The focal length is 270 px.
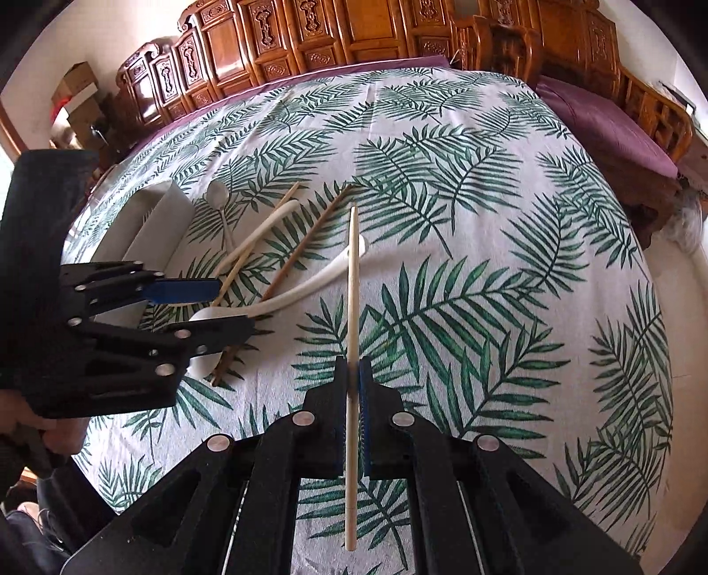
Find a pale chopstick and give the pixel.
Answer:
[352,274]

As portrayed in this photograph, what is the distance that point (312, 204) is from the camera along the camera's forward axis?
9.34 inches

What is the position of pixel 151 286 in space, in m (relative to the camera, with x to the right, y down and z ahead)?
(-0.132, -0.008, 0.143)

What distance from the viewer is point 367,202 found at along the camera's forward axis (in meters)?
0.224

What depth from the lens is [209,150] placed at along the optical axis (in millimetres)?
376

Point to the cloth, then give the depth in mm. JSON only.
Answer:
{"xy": [509, 265], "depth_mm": 170}

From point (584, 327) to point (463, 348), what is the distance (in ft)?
0.312

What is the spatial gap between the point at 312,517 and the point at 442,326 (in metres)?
0.142

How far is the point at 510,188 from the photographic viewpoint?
20.4 centimetres

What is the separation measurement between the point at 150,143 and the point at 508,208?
3.229 ft

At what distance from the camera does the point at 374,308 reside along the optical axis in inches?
6.96

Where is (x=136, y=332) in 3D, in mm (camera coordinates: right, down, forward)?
(-98, 15, 95)

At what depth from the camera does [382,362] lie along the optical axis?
0.159 metres

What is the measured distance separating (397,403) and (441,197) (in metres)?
0.184

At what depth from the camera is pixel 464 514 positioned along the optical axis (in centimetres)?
4.2

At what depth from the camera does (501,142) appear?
23.9 centimetres

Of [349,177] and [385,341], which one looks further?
[349,177]

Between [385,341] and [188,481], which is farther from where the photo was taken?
[385,341]

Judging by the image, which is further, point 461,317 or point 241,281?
point 241,281
